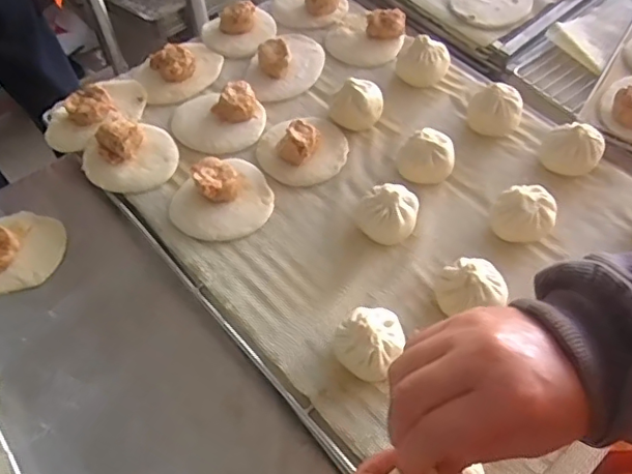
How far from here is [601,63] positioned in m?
0.660

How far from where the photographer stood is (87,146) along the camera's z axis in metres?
0.596

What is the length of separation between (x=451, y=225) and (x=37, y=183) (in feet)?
1.414

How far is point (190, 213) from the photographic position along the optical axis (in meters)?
0.547

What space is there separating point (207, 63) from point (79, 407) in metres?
0.400

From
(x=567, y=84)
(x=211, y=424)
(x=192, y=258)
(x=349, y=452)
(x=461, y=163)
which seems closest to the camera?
(x=349, y=452)

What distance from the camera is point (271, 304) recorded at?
49.3cm

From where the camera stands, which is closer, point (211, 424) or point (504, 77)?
point (211, 424)

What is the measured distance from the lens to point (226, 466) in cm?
45.3

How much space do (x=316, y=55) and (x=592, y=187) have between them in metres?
0.341

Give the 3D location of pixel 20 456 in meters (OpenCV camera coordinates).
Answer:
(-0.236, 0.176, 0.470)

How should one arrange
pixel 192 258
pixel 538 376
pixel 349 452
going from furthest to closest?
pixel 192 258
pixel 349 452
pixel 538 376

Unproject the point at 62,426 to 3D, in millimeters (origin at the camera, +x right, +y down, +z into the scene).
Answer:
(-206, 155, 479)

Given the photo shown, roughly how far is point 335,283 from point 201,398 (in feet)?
0.487

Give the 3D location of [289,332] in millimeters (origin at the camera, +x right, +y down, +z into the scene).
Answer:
(-21, 79, 473)

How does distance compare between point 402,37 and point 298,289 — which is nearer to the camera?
point 298,289

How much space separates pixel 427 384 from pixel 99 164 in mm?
432

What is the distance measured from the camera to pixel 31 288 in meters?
0.550

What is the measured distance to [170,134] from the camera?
2.011ft

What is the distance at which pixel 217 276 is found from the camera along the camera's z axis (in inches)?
20.14

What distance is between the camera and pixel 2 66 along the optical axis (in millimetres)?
1152

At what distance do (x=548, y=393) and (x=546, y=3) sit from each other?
24.66 inches

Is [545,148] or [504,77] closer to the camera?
[545,148]
